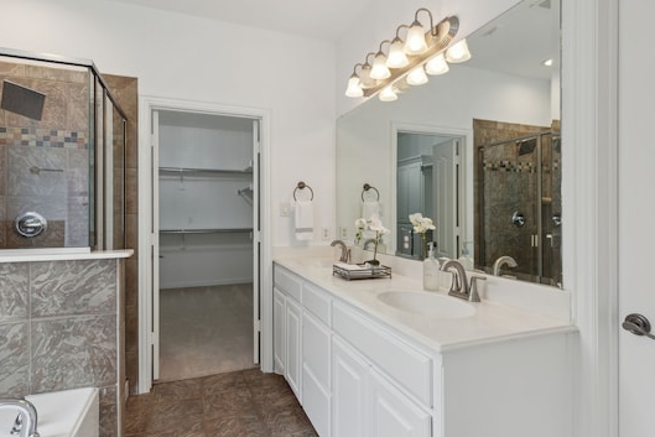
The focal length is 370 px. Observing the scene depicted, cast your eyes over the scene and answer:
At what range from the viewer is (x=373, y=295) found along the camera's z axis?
1653mm

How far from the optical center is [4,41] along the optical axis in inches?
87.4

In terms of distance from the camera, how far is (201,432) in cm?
206

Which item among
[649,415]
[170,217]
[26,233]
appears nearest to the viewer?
[649,415]

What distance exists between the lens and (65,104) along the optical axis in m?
1.80

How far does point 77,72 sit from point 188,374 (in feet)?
7.02

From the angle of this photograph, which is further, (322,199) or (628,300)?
(322,199)

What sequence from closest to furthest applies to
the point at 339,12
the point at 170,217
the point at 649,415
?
the point at 649,415, the point at 339,12, the point at 170,217

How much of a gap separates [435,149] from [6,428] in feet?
7.10

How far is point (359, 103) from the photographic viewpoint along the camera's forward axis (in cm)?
265

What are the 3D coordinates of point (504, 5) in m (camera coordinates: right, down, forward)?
(0.73, -0.88, 1.51)

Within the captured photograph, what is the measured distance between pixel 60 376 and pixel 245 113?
1.98 m

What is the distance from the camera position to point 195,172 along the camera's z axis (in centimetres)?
544

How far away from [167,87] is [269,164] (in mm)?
883

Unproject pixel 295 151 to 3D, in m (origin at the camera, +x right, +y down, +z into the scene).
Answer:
(-0.26, -0.53, 2.88)

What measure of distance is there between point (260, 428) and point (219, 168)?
13.5 feet

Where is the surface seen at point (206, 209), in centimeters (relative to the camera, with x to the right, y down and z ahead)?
(-188, -14, 564)

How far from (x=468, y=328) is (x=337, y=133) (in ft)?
6.98

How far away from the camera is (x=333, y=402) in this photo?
174 centimetres

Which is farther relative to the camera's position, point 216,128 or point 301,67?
point 216,128

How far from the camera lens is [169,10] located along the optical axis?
256 cm

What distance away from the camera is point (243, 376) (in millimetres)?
2743

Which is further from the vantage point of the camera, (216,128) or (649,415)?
(216,128)
